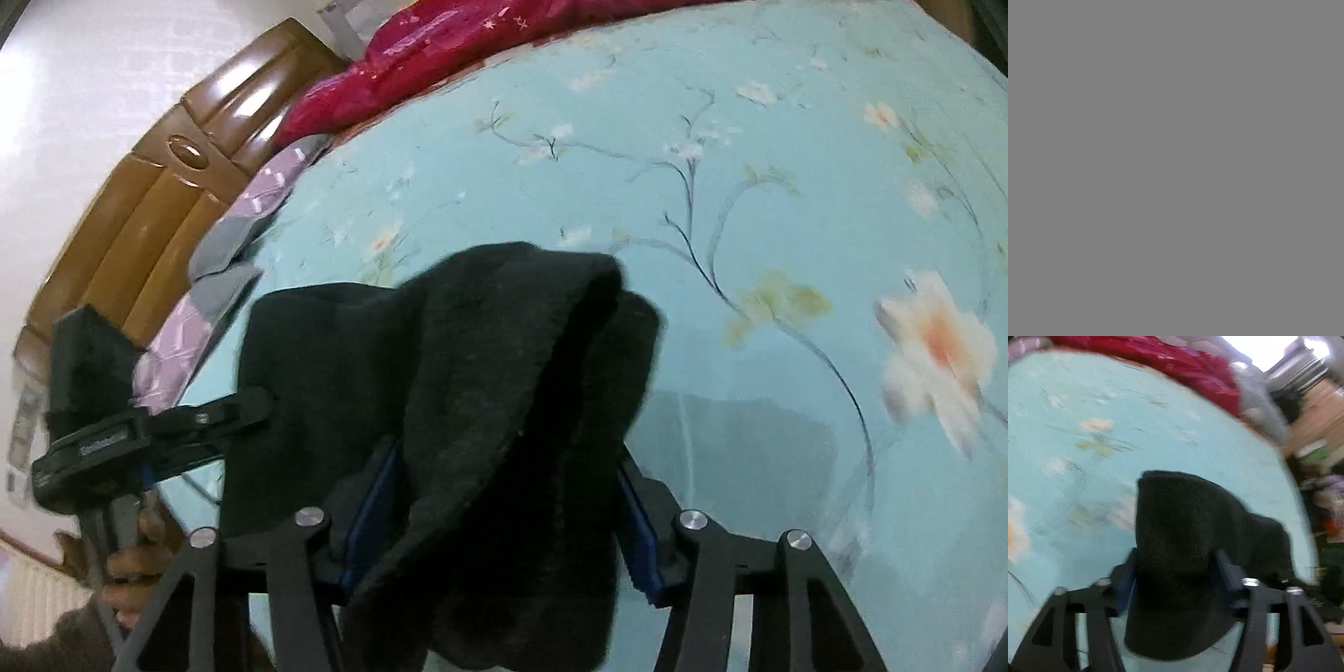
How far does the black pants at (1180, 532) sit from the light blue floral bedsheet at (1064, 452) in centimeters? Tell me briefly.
Roughly 23.6 cm in a straight line.
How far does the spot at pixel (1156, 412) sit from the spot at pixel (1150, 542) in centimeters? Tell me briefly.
Roughly 39.0 cm in a straight line.
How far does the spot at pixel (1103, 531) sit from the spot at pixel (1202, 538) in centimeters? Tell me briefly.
Roughly 14.3 cm in a straight line.
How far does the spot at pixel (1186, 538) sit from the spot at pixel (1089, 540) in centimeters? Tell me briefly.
Roughly 14.0 cm in a straight line.
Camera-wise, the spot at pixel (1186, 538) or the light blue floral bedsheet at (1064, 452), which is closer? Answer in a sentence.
The nearer one is the spot at pixel (1186, 538).
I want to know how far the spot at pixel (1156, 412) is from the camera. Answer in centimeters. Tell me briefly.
Approximately 38.2 cm.
